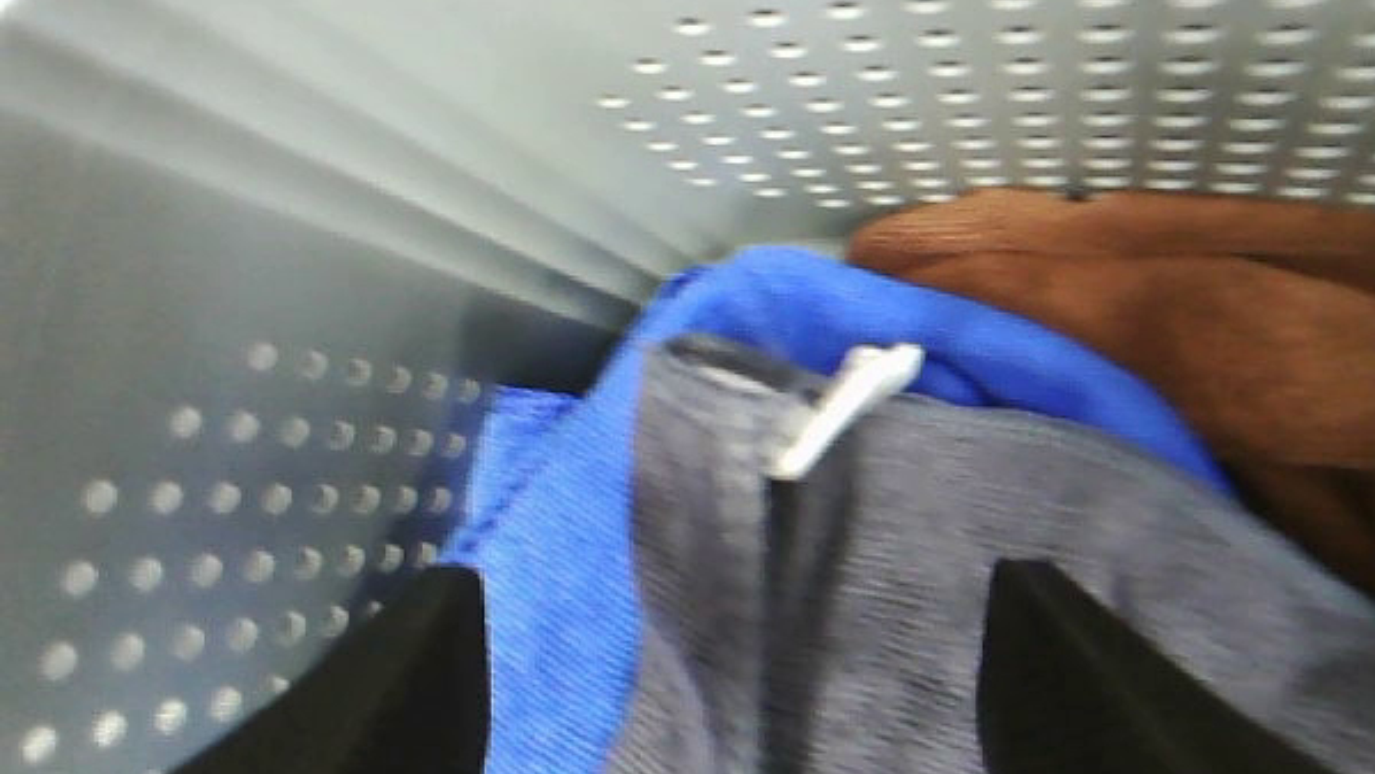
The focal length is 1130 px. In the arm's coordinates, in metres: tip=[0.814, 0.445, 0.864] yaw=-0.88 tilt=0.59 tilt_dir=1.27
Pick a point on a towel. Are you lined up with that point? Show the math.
Towel: pixel (873, 653)
Spot straight below the gripper: (829, 604)
Error right in the image ≈ 0.006 m
Error up in the image ≈ -0.007 m
Image right, in the arm's axes = (cos(yaw), sin(yaw)) = (cos(-0.88), sin(-0.88)) = (0.637, -0.771)
Image up, in the arm's axes = (-sin(yaw), cos(yaw)) = (0.771, 0.637)
Move = error right × image right + error up × image up = 0.006 × (0.637, -0.771) + (-0.007) × (0.771, 0.637) = (-0.002, -0.009) m
Target = tip + move = (0.814, 0.445) + (-0.002, -0.009) = (0.812, 0.436) m
Length of the move = √((-0.002)² + (-0.009)²) = 0.009 m
Lined up (within 0.02 m)? 0.009 < 0.02, so yes
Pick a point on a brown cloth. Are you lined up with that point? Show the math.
Brown cloth: pixel (1240, 329)
Spot straight below the gripper: (829, 604)
Error right in the image ≈ 0.058 m
Error up in the image ≈ 0.042 m
Image right, in the arm's axes = (cos(yaw), sin(yaw)) = (cos(-0.88), sin(-0.88)) = (0.637, -0.771)
Image up, in the arm's axes = (-sin(yaw), cos(yaw)) = (0.771, 0.637)
Move = error right × image right + error up × image up = 0.058 × (0.637, -0.771) + 0.042 × (0.771, 0.637) = (0.069, -0.018) m
Target = tip + move = (0.814, 0.445) + (0.069, -0.018) = (0.883, 0.427) m
Length of the move = √(0.069² + (-0.018)²) = 0.071 m
Lined up (within 0.02 m)? 0.071 ≥ 0.02, so no
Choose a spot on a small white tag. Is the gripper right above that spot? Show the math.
Small white tag: pixel (836, 403)
Spot straight below the gripper: (829, 604)
Error right in the image ≈ 0.006 m
Error up in the image ≈ 0.028 m
Image right, in the arm's axes = (cos(yaw), sin(yaw)) = (cos(-0.88), sin(-0.88)) = (0.637, -0.771)
Image up, in the arm's axes = (-sin(yaw), cos(yaw)) = (0.771, 0.637)
Move = error right × image right + error up × image up = 0.006 × (0.637, -0.771) + 0.028 × (0.771, 0.637) = (0.025, 0.013) m
Target = tip + move = (0.814, 0.445) + (0.025, 0.013) = (0.839, 0.458) m
Length of the move = √(0.025² + 0.013²) = 0.028 m
Lined up (within 0.02 m)? 0.028 ≥ 0.02, so no
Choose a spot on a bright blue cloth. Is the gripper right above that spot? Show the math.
Bright blue cloth: pixel (552, 605)
Spot straight below the gripper: (829, 604)
Error right in the image ≈ -0.043 m
Error up in the image ≈ -0.002 m
Image right, in the arm's axes = (cos(yaw), sin(yaw)) = (cos(-0.88), sin(-0.88)) = (0.637, -0.771)
Image up, in the arm's axes = (-sin(yaw), cos(yaw)) = (0.771, 0.637)
Move = error right × image right + error up × image up = -0.043 × (0.637, -0.771) + (-0.002) × (0.771, 0.637) = (-0.029, 0.032) m
Target = tip + move = (0.814, 0.445) + (-0.029, 0.032) = (0.785, 0.477) m
Length of the move = √((-0.029)² + 0.032²) = 0.043 m
Lined up (within 0.02 m)? 0.043 ≥ 0.02, so no
